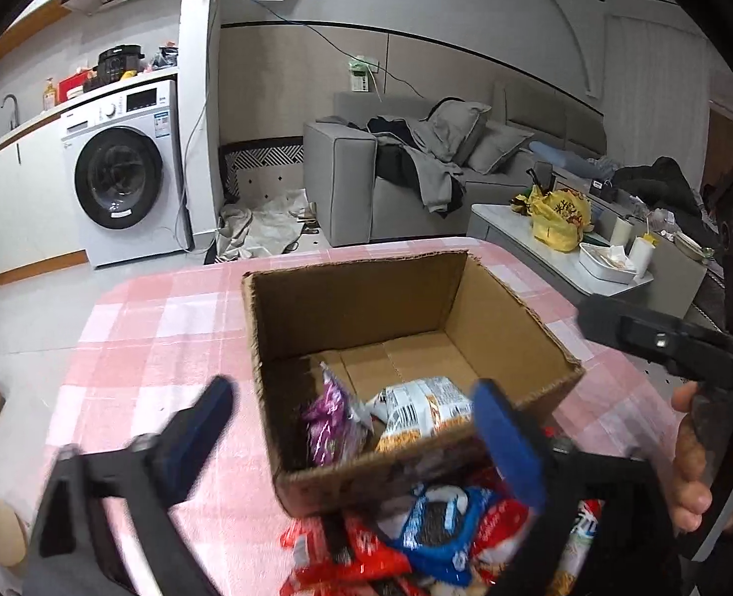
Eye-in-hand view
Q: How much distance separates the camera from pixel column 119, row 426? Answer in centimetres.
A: 23.5 centimetres
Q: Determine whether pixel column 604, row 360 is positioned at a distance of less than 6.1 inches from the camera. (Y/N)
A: N
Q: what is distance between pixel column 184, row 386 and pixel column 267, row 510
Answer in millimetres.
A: 178 millimetres
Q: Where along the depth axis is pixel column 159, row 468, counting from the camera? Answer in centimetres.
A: 5.9 centimetres
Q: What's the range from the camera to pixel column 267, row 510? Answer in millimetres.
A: 203 millimetres
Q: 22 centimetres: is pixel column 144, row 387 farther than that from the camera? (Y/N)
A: Y
